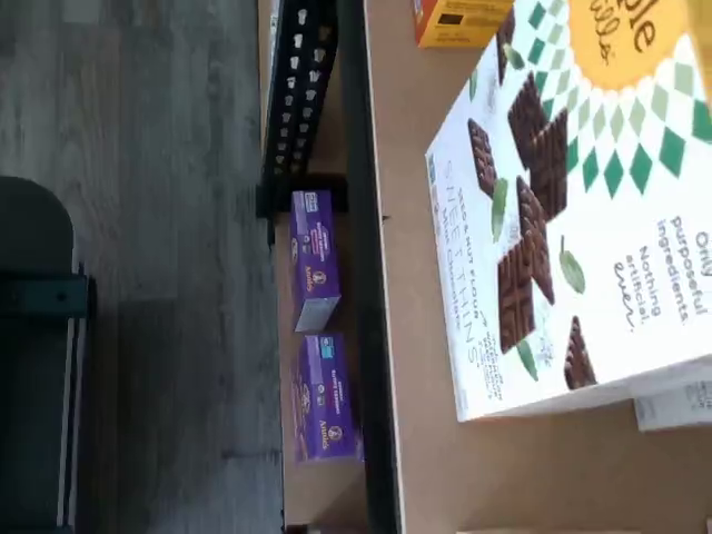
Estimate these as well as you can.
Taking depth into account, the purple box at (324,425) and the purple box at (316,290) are 15.5cm apart.
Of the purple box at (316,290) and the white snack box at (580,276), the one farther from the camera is the purple box.
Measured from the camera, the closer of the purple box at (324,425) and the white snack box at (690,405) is the white snack box.
